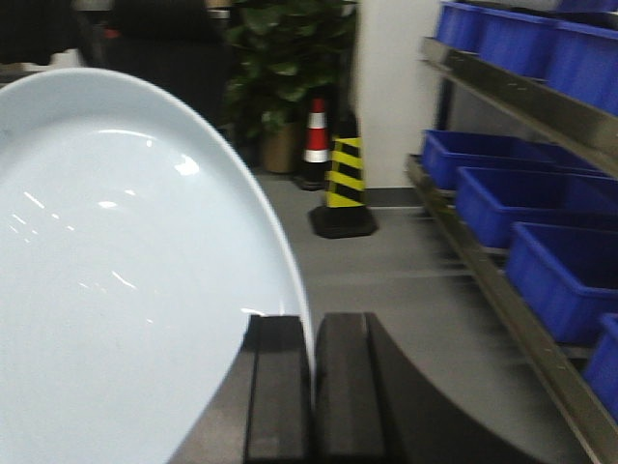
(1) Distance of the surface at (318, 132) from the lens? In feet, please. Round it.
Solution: 9 feet.
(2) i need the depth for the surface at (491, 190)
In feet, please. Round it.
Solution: 6 feet.
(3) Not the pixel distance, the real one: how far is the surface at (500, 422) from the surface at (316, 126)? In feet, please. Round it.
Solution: 6 feet.
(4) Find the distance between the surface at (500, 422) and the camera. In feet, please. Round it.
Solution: 5 feet.
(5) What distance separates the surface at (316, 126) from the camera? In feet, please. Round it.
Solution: 9 feet.
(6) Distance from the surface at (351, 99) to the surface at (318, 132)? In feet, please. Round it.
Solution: 1 foot.
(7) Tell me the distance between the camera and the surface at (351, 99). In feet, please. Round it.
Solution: 8 feet.
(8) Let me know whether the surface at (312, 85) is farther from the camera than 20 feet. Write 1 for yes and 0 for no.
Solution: 0
